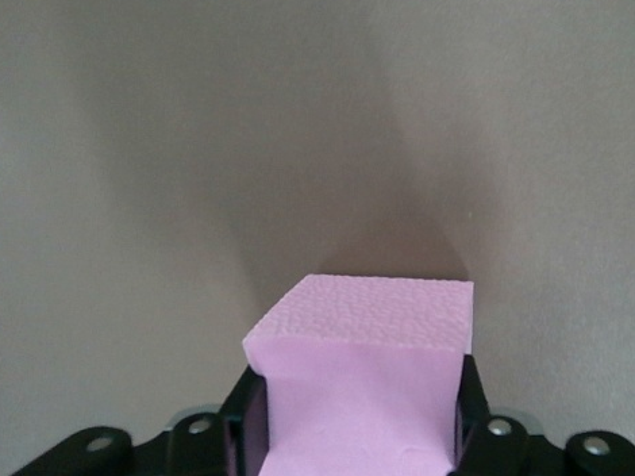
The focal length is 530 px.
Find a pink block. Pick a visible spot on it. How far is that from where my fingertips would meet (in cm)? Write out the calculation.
Where the fingertips would meet: pixel (363, 400), depth ≈ 16.4 cm
Pink block: pixel (357, 354), depth ≈ 13.4 cm
Ahead = object depth − fingertip depth = 13.4 − 16.4 = -3.0 cm
Right of the fingertips ≈ 0.0 cm
Down from the fingertips ≈ -2.3 cm
Distance = √(ahead² + right² + down²) = √((-3.0)² + 0.0² + (-2.3)²) = 3.8 cm
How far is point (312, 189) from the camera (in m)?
0.190
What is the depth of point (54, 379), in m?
0.215
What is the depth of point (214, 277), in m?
0.200
